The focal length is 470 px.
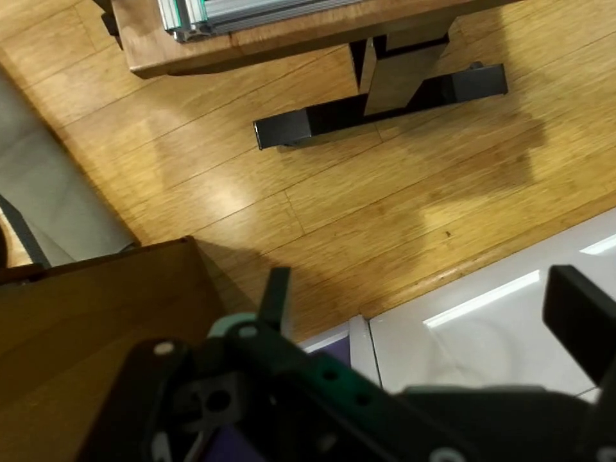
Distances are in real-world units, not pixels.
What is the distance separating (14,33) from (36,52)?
0.271ft

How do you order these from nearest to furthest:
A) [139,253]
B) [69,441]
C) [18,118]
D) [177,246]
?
[69,441]
[139,253]
[177,246]
[18,118]

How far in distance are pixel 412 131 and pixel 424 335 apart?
0.607 meters

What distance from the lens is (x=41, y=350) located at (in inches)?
26.24

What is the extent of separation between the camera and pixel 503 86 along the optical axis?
3.934ft

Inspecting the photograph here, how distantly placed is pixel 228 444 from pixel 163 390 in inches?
36.74

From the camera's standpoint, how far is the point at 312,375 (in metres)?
0.092

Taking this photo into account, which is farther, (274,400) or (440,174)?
(440,174)

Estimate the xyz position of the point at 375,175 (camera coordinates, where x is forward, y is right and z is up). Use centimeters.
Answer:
(137.6, 19.8, 16.3)

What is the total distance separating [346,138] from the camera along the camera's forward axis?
1373 millimetres

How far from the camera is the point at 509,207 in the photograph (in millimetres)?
1352

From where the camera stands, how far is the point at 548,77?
1.312 meters

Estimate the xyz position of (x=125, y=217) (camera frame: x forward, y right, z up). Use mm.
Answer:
(1452, -551, 42)

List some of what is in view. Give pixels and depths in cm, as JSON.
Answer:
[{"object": "wood floor", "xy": [224, 174], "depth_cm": 141.4}]

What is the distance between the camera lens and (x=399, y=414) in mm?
79

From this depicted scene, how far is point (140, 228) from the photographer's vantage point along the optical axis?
4.764ft

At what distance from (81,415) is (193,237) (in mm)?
789

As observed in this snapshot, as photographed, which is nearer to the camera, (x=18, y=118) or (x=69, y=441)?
(x=69, y=441)
